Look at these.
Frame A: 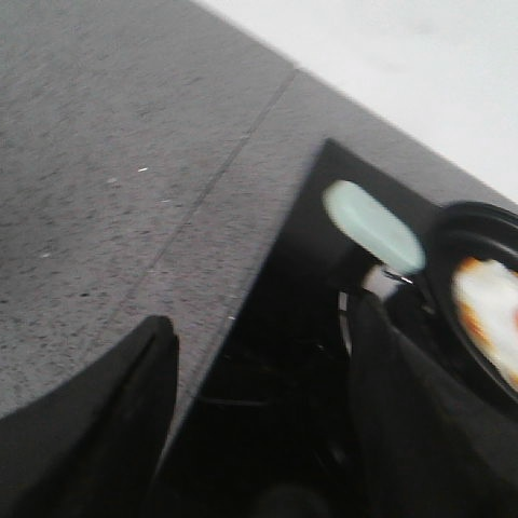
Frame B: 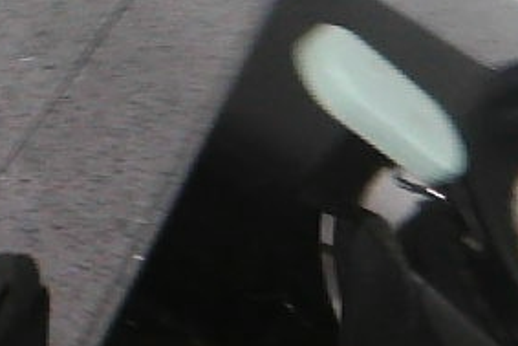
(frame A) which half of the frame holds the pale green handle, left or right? right
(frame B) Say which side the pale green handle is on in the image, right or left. right
